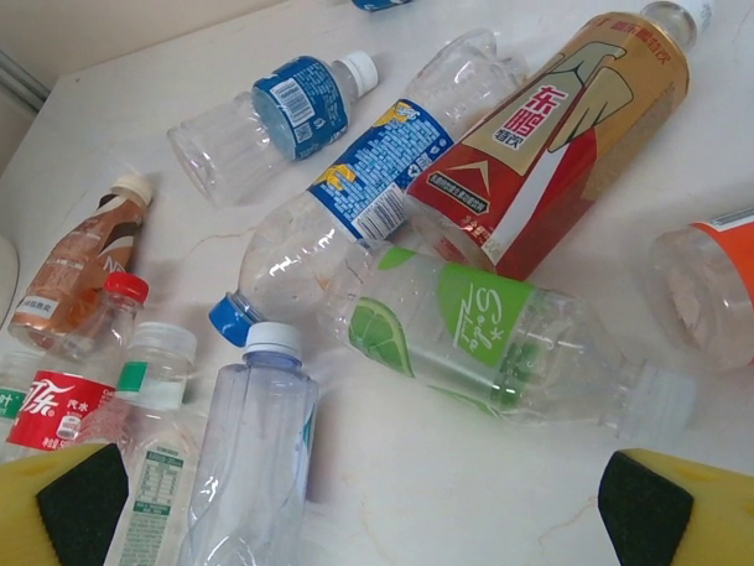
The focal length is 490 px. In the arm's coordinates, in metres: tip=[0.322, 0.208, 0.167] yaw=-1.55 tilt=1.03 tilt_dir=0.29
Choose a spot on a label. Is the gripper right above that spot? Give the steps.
Label: pixel (362, 188)
Where the gripper would land: (500, 526)
Offset right in the image ≈ -0.044 m
Offset up in the image ≈ 0.165 m
Image right, in the arm's axes = (cos(yaw), sin(yaw)) = (cos(-1.55), sin(-1.55)) = (0.021, -1.000)
Image up, in the arm's axes = (-sin(yaw), cos(yaw)) = (1.000, 0.021)
Move = offset right × image right + offset up × image up = -0.044 × (0.021, -1.000) + 0.165 × (1.000, 0.021) = (0.164, 0.047) m
New position = tip + move = (0.322, 0.208) + (0.164, 0.047) = (0.486, 0.255) m
Distance to move = √(0.164² + 0.047²) = 0.171 m
Lined up (within 0.02 m)? 0.171 ≥ 0.02, so no
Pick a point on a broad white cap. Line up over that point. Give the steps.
Broad white cap: pixel (359, 62)
Where the gripper would land: (500, 526)
Offset right in the image ≈ -0.056 m
Offset up in the image ≈ 0.313 m
Image right, in the arm's axes = (cos(yaw), sin(yaw)) = (cos(-1.55), sin(-1.55)) = (0.021, -1.000)
Image up, in the arm's axes = (-sin(yaw), cos(yaw)) = (1.000, 0.021)
Move = offset right × image right + offset up × image up = -0.056 × (0.021, -1.000) + 0.313 × (1.000, 0.021) = (0.312, 0.063) m
New position = tip + move = (0.322, 0.208) + (0.312, 0.063) = (0.634, 0.271) m
Distance to move = √(0.312² + 0.063²) = 0.318 m
Lined up to begin with (within 0.02 m)? 0.318 ≥ 0.02, so no
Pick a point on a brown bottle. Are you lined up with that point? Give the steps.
Brown bottle: pixel (62, 296)
Where the gripper would land: (500, 526)
Offset right in the image ≈ -0.281 m
Offset up in the image ≈ 0.151 m
Image right, in the arm's axes = (cos(yaw), sin(yaw)) = (cos(-1.55), sin(-1.55)) = (0.021, -1.000)
Image up, in the arm's axes = (-sin(yaw), cos(yaw)) = (1.000, 0.021)
Move = offset right × image right + offset up × image up = -0.281 × (0.021, -1.000) + 0.151 × (1.000, 0.021) = (0.145, 0.284) m
New position = tip + move = (0.322, 0.208) + (0.145, 0.284) = (0.467, 0.492) m
Distance to move = √(0.145² + 0.284²) = 0.319 m
Lined up (within 0.02 m)? 0.319 ≥ 0.02, so no
